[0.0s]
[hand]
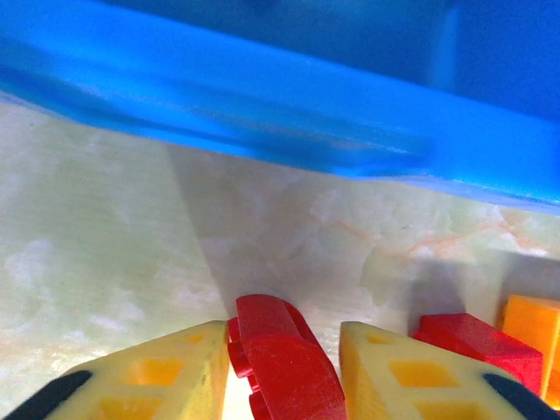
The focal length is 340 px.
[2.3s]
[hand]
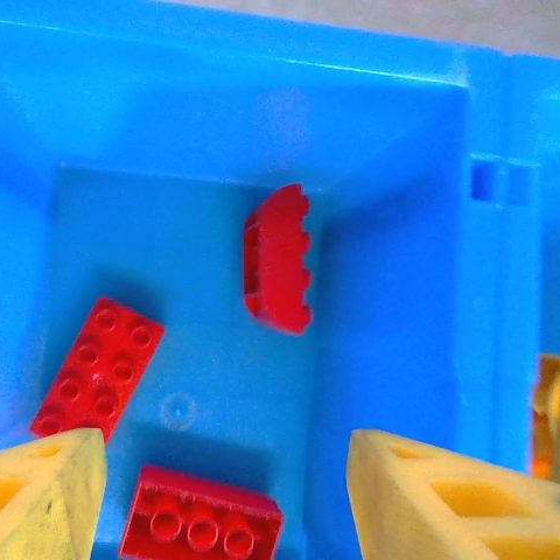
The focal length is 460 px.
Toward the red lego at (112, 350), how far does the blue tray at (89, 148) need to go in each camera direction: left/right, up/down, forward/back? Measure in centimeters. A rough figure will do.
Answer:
1 centimetre to the right, 8 centimetres down, 0 centimetres forward
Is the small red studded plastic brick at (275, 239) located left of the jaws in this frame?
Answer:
No
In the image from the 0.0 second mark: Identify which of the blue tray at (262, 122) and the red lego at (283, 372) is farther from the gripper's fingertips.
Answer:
The blue tray
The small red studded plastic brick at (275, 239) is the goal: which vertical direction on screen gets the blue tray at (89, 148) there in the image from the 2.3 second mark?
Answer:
Down
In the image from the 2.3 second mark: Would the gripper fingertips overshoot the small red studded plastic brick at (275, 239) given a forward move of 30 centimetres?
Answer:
Yes
